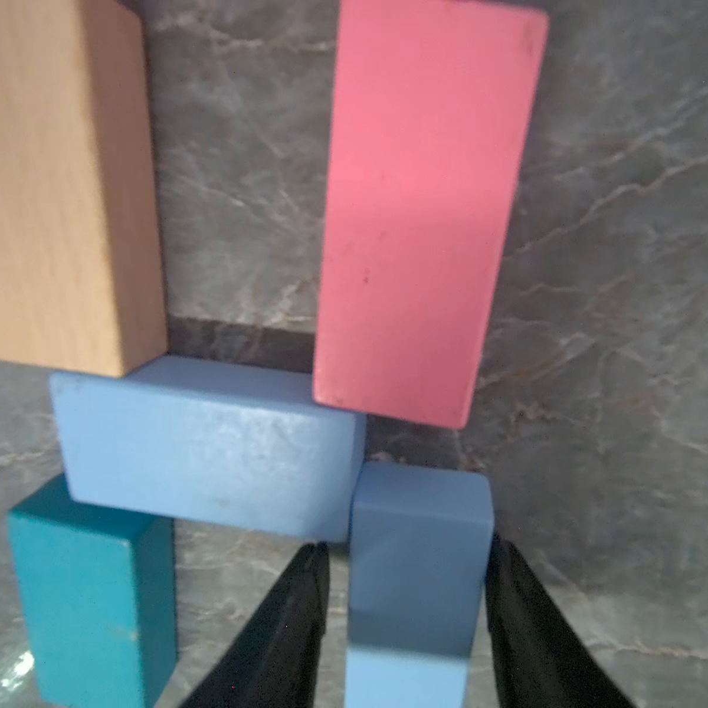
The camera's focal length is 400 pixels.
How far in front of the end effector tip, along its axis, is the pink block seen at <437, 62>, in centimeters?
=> roughly 0.5 cm
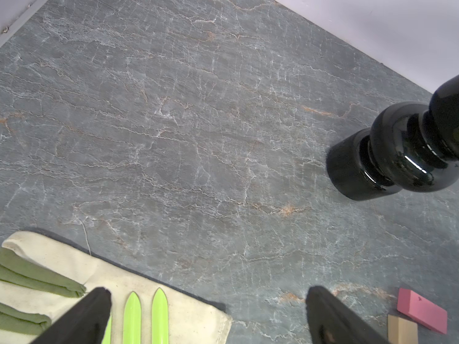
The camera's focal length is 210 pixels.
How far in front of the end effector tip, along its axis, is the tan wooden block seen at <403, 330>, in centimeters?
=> roughly 8.5 cm
